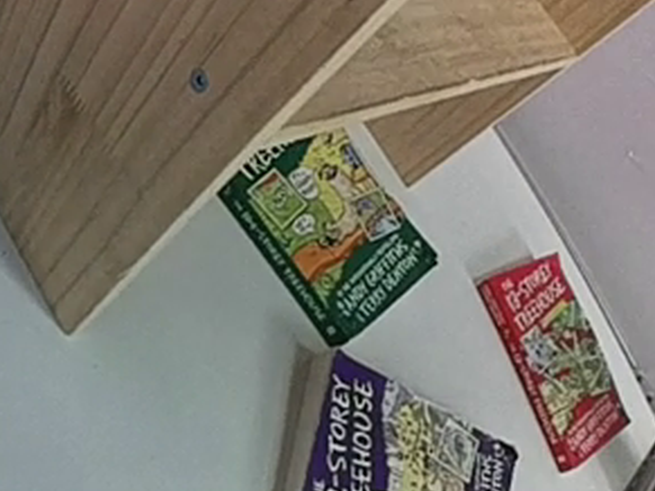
Question: From where the camera sits, does the point at <109, 50> lie nearer than the point at <334, 449>?
Answer: yes

Question: What's the camera's distance to the point at <217, 397>?
Answer: 49.3 centimetres

Question: Give me the depth of the point at <356, 311>.
Answer: 57.7 centimetres

Question: Kindly provide the distance between the point at <217, 397> and the point at <604, 338>.
Answer: 53.6 centimetres

Question: At what distance from the camera does the point at <102, 354> appear?
Answer: 45.5 centimetres

Question: If you measured from the camera, would the point at <604, 338> or the point at <194, 255> be closer?
Answer: the point at <194, 255>

